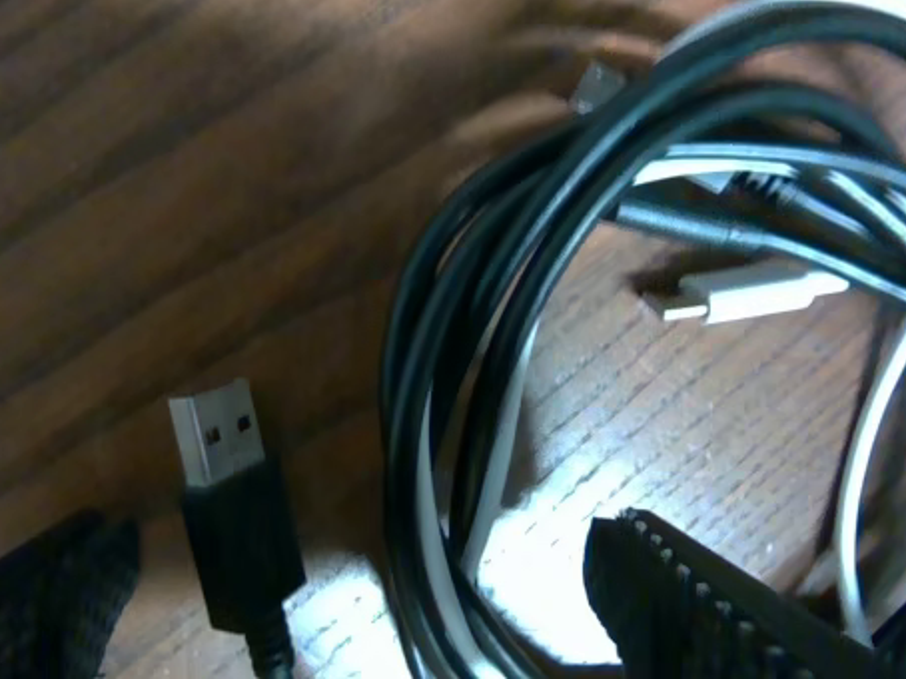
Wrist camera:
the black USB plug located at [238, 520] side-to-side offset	Left: 1.7 cm
